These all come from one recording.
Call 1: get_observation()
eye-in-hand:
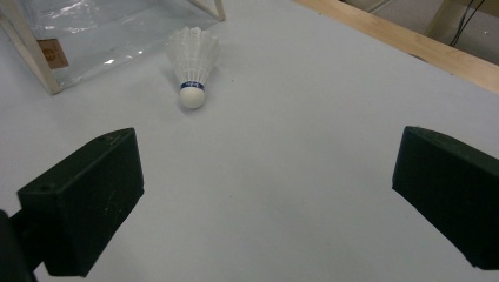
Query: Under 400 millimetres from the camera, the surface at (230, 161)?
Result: Yes.
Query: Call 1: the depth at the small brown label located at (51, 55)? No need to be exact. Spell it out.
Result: Two hundred sixty-seven millimetres.
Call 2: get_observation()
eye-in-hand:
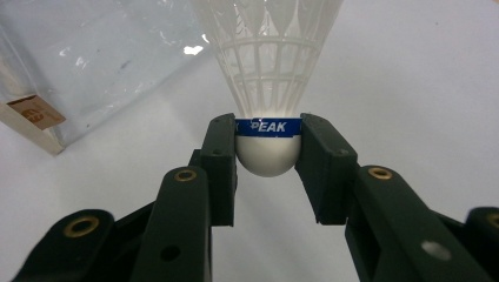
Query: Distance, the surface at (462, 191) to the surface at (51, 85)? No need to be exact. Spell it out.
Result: Three hundred forty-four millimetres.
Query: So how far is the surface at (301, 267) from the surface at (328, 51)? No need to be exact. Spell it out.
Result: One hundred seventy-one millimetres.
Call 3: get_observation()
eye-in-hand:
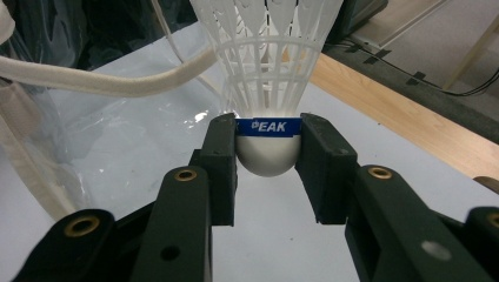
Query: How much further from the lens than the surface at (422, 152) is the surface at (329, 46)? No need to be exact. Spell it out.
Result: One thousand three hundred forty-four millimetres.
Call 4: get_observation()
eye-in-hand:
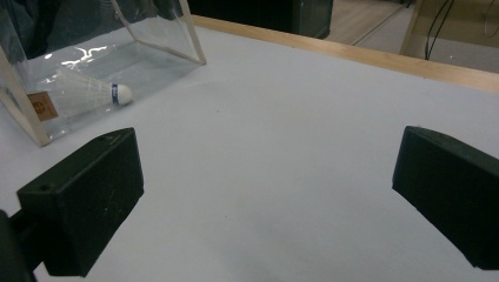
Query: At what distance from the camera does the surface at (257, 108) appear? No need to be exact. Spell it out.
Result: Three hundred thirteen millimetres.
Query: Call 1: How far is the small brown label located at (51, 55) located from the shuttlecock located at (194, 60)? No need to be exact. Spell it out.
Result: One hundred fifty-one millimetres.
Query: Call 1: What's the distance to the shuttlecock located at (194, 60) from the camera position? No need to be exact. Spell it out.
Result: Two hundred sixty-nine millimetres.
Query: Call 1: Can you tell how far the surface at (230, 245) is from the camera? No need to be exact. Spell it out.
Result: One hundred ninety-seven millimetres.
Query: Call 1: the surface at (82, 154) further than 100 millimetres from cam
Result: No.
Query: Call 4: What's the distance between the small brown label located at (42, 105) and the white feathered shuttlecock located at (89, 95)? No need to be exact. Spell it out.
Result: Eighty-eight millimetres.
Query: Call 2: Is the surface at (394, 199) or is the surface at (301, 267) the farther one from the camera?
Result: The surface at (301, 267).
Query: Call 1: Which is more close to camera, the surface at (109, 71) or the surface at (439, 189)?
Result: The surface at (439, 189).
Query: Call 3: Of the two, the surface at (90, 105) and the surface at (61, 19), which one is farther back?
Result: The surface at (90, 105).
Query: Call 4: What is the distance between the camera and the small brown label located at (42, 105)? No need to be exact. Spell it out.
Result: Two hundred seventy-eight millimetres.
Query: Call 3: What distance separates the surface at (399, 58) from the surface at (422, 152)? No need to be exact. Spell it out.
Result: One thousand five hundred twenty-seven millimetres.
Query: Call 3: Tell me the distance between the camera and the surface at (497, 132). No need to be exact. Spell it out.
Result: One thousand two hundred twenty millimetres.
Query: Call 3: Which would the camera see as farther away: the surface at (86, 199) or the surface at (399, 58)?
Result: The surface at (399, 58).
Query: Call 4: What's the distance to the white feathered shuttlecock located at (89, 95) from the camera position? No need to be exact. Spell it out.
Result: Three hundred sixty-two millimetres.
